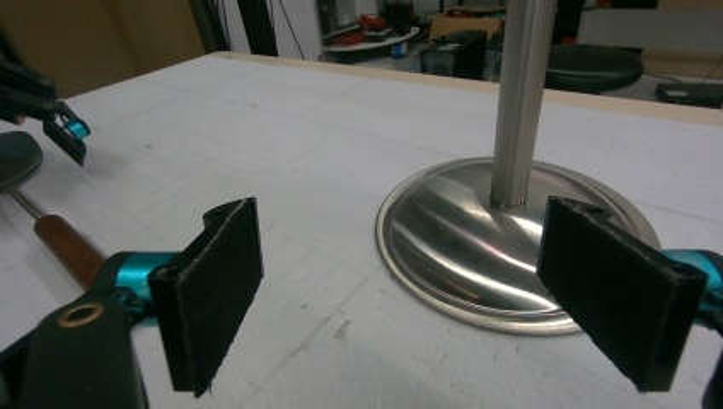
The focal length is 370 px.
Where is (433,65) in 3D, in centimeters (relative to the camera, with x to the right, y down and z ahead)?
(33.6, -63.8, 170.6)

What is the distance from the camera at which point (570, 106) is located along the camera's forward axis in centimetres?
32.8

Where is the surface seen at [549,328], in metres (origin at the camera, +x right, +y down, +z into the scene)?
(0.079, 0.052, 0.153)

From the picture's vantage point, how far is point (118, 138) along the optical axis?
39.2 centimetres

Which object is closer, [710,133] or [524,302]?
[524,302]

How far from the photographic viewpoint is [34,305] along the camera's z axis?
0.203 meters

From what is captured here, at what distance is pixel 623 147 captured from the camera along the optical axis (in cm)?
26.4

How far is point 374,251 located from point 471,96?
239 millimetres

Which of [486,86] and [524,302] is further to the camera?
[486,86]

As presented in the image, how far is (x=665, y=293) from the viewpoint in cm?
6.2

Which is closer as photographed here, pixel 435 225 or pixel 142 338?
pixel 142 338

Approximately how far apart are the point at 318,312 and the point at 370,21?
2.945 meters

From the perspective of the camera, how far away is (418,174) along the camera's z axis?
10.34 inches

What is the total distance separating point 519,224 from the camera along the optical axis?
0.643ft

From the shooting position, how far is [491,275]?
176 millimetres

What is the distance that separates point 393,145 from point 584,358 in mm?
204

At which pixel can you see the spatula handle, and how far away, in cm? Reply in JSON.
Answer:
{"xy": [69, 244], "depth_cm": 21.3}

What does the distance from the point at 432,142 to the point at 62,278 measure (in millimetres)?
268
